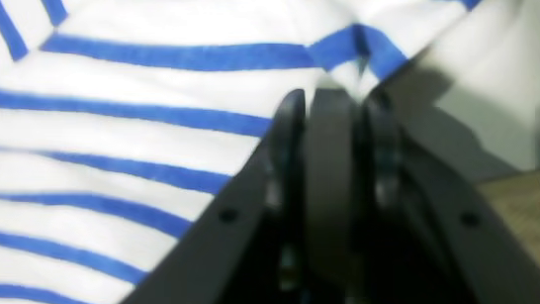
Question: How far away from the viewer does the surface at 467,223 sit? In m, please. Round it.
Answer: 0.08 m.

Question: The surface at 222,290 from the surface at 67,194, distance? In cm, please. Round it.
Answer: 12 cm.

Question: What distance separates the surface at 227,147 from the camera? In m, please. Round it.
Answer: 0.15 m.

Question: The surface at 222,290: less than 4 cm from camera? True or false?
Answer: False.

